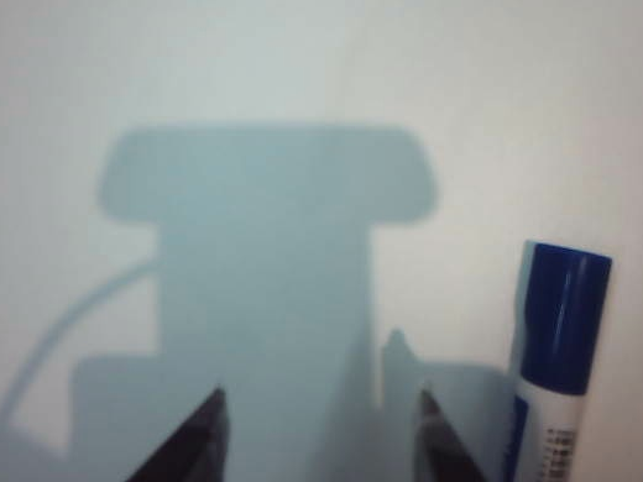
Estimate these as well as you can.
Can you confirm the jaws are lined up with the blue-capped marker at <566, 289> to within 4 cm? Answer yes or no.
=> No
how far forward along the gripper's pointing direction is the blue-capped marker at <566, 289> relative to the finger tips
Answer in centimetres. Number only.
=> 3.3
